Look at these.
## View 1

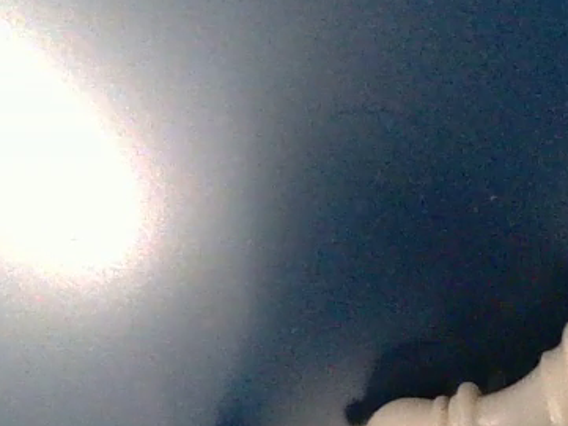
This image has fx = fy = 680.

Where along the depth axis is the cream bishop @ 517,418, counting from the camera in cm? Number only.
7.7

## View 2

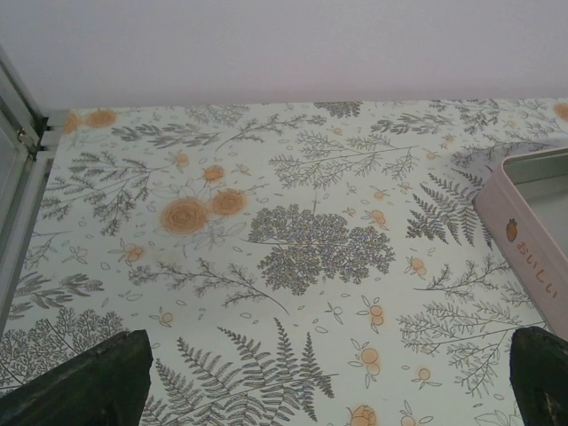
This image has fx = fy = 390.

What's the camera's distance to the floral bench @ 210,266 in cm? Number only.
32.4

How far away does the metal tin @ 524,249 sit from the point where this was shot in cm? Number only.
31.1

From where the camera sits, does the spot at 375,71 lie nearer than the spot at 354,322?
No.

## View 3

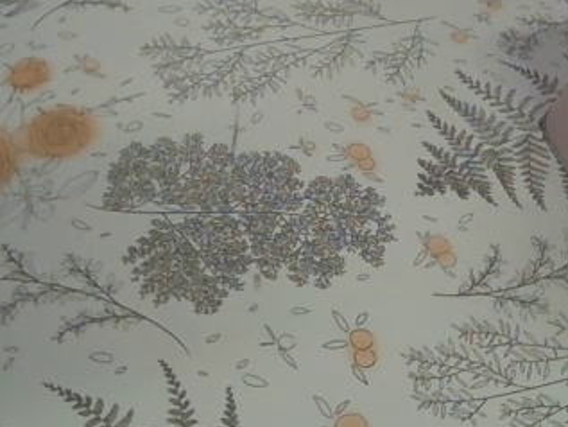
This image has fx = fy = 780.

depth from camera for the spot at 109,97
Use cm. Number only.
37.0

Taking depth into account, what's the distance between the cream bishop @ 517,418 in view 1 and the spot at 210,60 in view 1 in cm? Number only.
5.4

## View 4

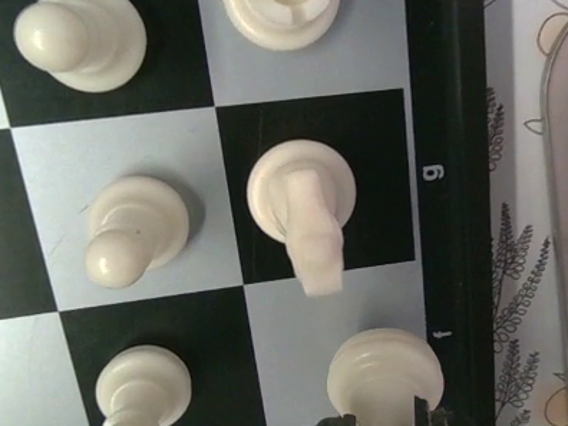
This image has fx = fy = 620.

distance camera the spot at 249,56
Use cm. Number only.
10.2

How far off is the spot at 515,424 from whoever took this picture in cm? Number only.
14.3

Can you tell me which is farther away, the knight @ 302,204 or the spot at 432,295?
spot at 432,295

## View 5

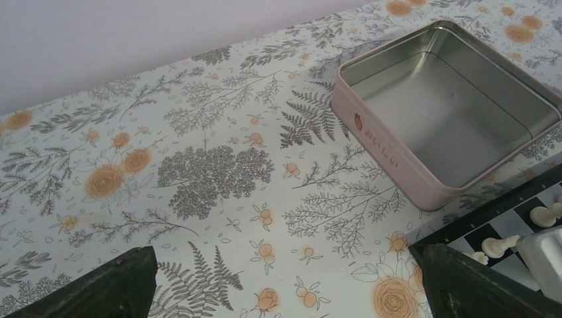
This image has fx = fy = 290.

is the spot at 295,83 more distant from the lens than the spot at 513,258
Yes.

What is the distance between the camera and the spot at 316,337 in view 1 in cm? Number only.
8.5

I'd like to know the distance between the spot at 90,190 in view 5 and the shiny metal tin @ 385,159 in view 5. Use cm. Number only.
32.5

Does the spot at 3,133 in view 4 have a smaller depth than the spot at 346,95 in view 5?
Yes.

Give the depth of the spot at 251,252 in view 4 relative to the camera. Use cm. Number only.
11.1

